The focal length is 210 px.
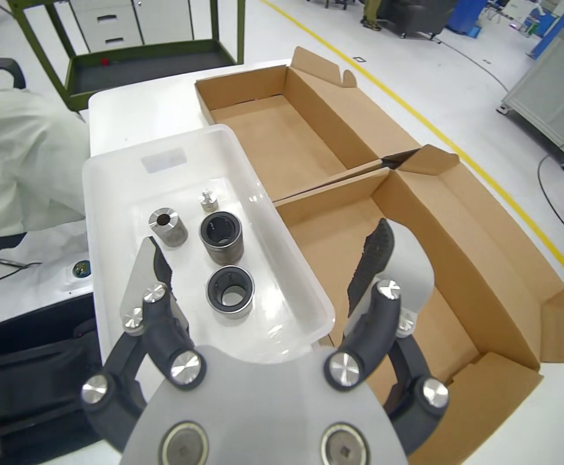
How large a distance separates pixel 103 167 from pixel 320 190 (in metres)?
0.29

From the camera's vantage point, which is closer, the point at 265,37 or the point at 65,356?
the point at 65,356

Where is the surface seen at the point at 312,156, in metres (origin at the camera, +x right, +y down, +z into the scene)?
(0.071, -0.136, 0.422)

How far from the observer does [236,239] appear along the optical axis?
0.25 metres

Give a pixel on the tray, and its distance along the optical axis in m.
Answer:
(269,208), 0.246 m

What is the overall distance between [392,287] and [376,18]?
13.052ft

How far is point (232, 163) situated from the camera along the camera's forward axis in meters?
0.33

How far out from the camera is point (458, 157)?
1.404ft

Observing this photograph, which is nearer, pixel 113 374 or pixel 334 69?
pixel 113 374

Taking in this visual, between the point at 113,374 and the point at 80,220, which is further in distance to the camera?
the point at 80,220

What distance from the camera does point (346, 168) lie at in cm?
41.1

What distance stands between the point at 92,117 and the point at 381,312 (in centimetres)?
62.6

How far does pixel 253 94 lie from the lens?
481 mm

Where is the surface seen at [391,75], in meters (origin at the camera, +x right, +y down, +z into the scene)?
(1.106, -1.423, 1.926)

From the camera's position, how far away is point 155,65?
0.88 metres

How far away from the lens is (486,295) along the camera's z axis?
254 mm

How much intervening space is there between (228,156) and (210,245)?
0.530 feet

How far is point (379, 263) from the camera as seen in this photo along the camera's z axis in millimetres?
86
